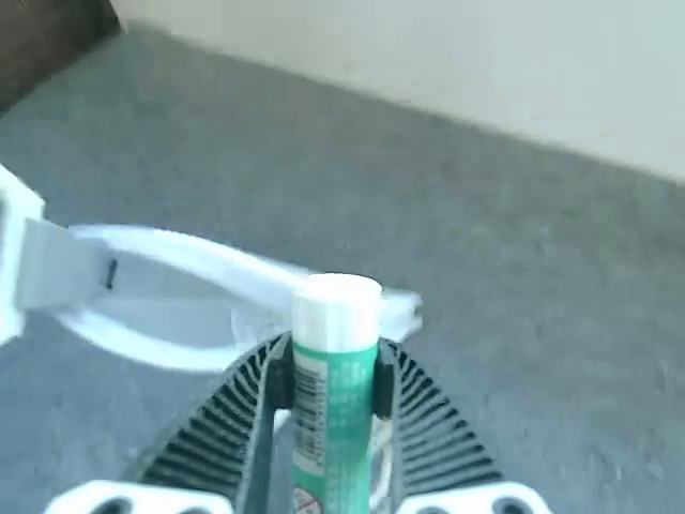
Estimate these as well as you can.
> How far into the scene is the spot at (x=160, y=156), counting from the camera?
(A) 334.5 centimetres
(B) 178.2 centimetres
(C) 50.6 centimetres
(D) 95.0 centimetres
C
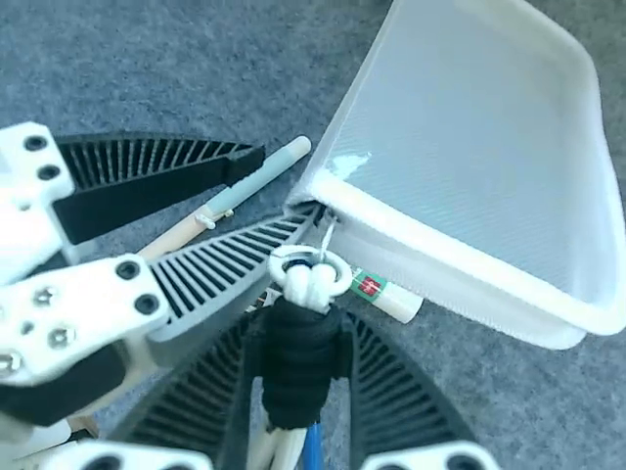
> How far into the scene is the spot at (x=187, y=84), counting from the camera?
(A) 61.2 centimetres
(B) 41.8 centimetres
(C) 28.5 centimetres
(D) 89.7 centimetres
C
